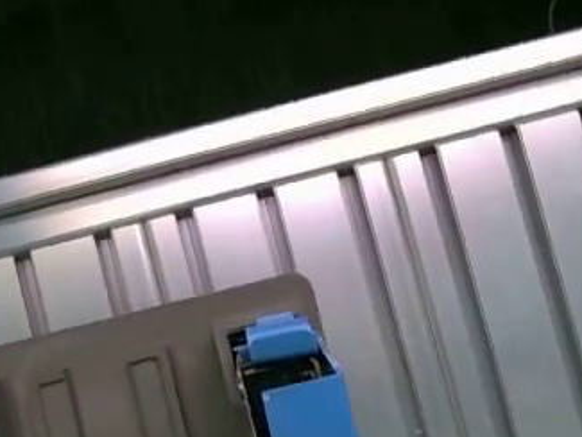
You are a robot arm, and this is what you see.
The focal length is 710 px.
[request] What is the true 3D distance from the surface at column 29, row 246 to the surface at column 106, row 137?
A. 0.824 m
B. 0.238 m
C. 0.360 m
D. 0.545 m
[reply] A.
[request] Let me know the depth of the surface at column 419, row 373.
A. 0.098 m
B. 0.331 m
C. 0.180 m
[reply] B.
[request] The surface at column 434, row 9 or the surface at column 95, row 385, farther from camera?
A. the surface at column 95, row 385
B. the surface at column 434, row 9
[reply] B.
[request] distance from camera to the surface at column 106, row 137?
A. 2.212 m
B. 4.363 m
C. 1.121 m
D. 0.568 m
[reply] C.
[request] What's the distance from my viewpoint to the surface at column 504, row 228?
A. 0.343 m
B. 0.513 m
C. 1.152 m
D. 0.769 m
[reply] A.
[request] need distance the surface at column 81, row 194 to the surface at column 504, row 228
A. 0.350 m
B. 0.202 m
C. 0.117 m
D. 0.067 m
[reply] B.
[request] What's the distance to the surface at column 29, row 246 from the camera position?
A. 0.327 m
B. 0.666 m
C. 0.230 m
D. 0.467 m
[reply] A.
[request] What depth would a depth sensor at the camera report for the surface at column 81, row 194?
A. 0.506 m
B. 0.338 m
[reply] B.
